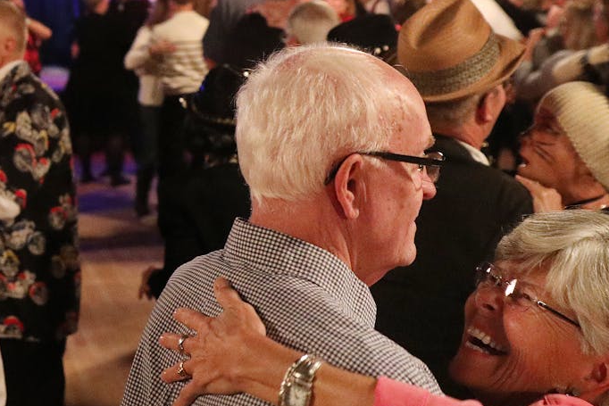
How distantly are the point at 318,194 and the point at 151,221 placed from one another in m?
6.19

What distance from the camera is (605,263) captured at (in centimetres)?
133

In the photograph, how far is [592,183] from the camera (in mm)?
2357

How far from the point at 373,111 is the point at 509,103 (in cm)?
455

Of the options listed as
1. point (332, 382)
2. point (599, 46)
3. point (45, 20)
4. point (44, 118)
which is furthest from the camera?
point (45, 20)

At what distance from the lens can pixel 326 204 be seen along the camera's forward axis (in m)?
1.11

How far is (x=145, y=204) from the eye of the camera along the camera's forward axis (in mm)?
7284

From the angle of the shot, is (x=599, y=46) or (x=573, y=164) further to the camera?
(x=599, y=46)

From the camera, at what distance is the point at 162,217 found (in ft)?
8.66

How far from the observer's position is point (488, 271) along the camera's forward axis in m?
1.46

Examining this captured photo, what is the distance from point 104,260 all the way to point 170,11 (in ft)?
6.21

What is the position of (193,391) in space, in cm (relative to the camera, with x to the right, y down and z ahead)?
(-11, 19, 108)

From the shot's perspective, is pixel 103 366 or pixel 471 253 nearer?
pixel 471 253

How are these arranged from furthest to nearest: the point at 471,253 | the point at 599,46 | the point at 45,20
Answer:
the point at 45,20
the point at 599,46
the point at 471,253

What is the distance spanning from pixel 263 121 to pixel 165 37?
18.8 ft

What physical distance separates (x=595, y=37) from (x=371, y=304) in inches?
148

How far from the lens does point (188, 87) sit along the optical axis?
661cm

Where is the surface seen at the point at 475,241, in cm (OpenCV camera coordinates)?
(29, 6, 189)

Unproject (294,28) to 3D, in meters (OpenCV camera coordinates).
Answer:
(-0.04, -0.63, 3.84)

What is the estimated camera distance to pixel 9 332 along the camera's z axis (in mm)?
2913

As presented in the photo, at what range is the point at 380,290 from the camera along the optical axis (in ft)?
6.13

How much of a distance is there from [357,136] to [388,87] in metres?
0.07
